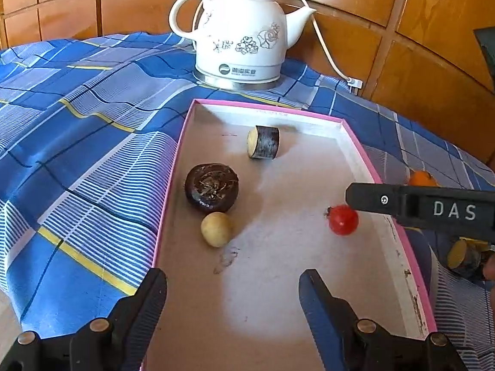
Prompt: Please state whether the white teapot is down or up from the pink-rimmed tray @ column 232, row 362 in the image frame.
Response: up

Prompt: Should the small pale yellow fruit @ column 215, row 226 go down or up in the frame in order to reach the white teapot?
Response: up

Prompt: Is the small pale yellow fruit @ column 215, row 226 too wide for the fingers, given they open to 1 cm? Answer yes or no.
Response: Yes

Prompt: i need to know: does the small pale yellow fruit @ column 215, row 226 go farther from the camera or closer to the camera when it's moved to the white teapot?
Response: farther

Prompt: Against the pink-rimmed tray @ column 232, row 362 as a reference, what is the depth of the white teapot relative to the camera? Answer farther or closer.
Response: farther

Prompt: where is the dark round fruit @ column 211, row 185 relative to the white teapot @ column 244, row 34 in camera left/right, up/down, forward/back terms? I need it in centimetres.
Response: left by 3.5, down by 22.9, back by 12.3

